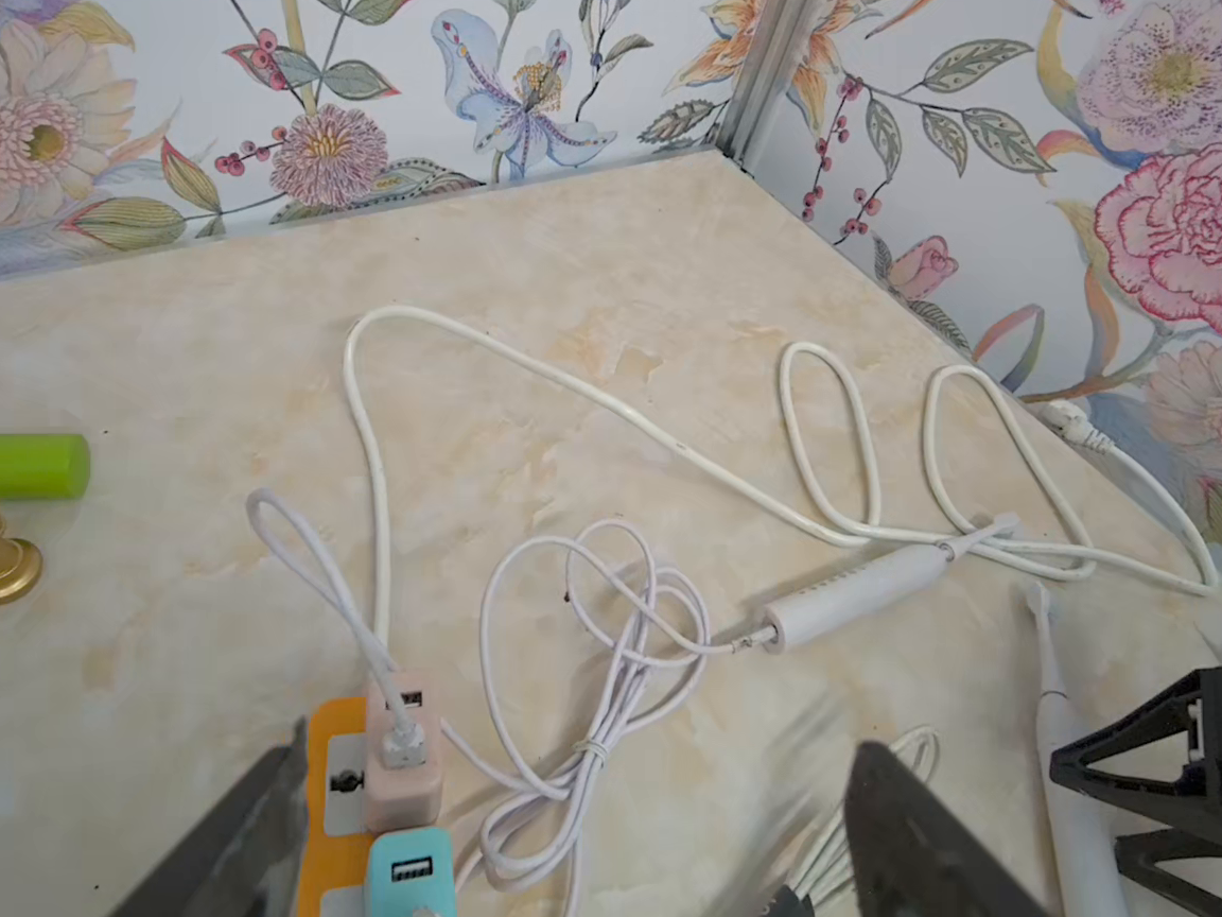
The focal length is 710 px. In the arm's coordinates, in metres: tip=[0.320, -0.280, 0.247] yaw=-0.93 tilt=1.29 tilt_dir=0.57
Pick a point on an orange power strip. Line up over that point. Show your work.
Orange power strip: at (334, 866)
Where the gripper would land: below the picture
Error right in the picture ≈ -0.043 m
Error up in the picture ≈ 0.039 m
Picture right, in the arm's axes = (cos(yaw), sin(yaw)) = (cos(-0.93), sin(-0.93)) = (0.598, -0.802)
Picture up, in the arm's axes = (-sin(yaw), cos(yaw)) = (0.802, 0.598)
Move = error right × picture right + error up × picture up = -0.043 × (0.598, -0.802) + 0.039 × (0.802, 0.598) = (0.006, 0.058) m
New position = tip + move = (0.320, -0.280) + (0.006, 0.058) = (0.326, -0.222) m
Distance to move = √(0.006² + 0.058²) = 0.058 m
Lined up to begin with (within 0.02 m)? 0.058 ≥ 0.02, so no
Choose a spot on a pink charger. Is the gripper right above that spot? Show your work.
Pink charger: at (405, 802)
Where the gripper would land: below the picture
Error right in the picture ≈ -0.022 m
Error up in the picture ≈ 0.049 m
Picture right, in the arm's axes = (cos(yaw), sin(yaw)) = (cos(-0.93), sin(-0.93)) = (0.598, -0.802)
Picture up, in the arm's axes = (-sin(yaw), cos(yaw)) = (0.802, 0.598)
Move = error right × picture right + error up × picture up = -0.022 × (0.598, -0.802) + 0.049 × (0.802, 0.598) = (0.026, 0.047) m
New position = tip + move = (0.320, -0.280) + (0.026, 0.047) = (0.346, -0.233) m
Distance to move = √(0.026² + 0.047²) = 0.054 m
Lined up (within 0.02 m)? 0.054 ≥ 0.02, so no
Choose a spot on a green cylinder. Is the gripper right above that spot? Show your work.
Green cylinder: at (4, 464)
Where the gripper would land: below the picture
Error right in the picture ≈ -0.224 m
Error up in the picture ≈ 0.181 m
Picture right, in the arm's axes = (cos(yaw), sin(yaw)) = (cos(-0.93), sin(-0.93)) = (0.598, -0.802)
Picture up, in the arm's axes = (-sin(yaw), cos(yaw)) = (0.802, 0.598)
Move = error right × picture right + error up × picture up = -0.224 × (0.598, -0.802) + 0.181 × (0.802, 0.598) = (0.011, 0.288) m
New position = tip + move = (0.320, -0.280) + (0.011, 0.288) = (0.331, 0.008) m
Distance to move = √(0.011² + 0.288²) = 0.288 m
Lined up (within 0.02 m)? 0.288 ≥ 0.02, so no
